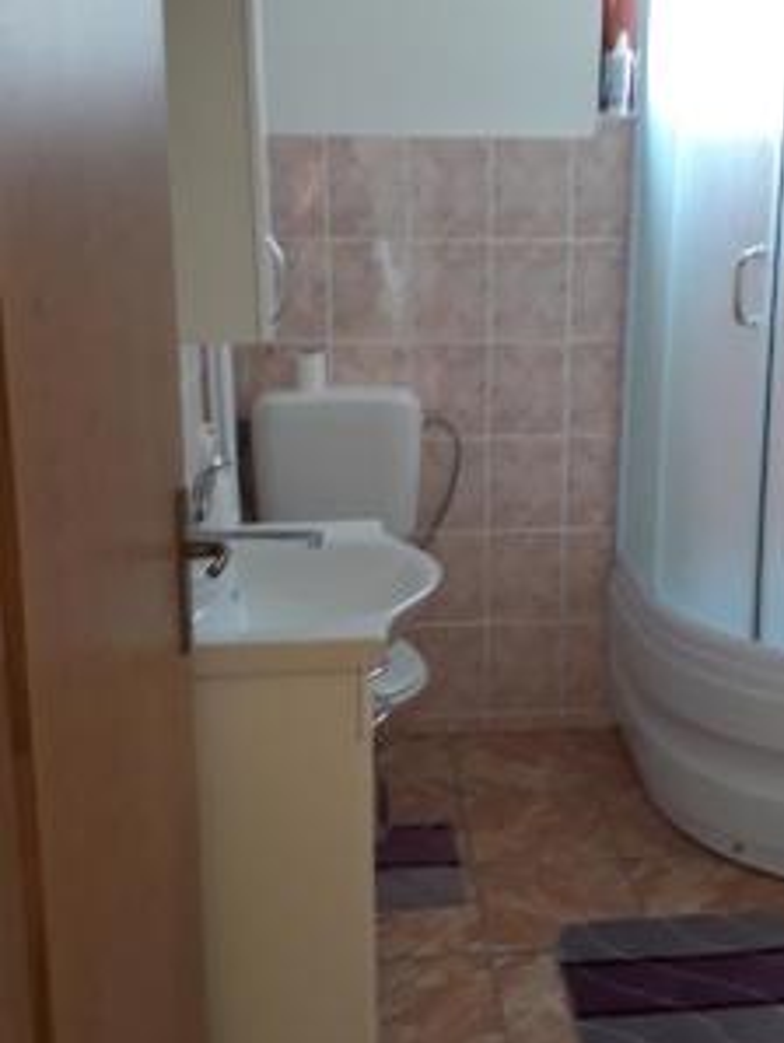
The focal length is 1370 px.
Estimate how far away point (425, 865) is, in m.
2.92
